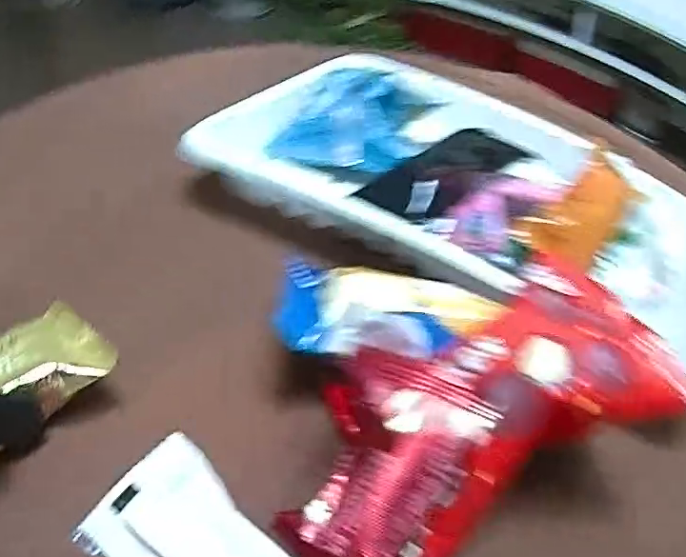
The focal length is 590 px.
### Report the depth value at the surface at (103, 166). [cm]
32.4 cm

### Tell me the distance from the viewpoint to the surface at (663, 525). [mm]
187 mm

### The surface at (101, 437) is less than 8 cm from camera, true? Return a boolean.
false

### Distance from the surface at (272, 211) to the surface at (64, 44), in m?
2.405 m

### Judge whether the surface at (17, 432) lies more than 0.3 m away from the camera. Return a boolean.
false

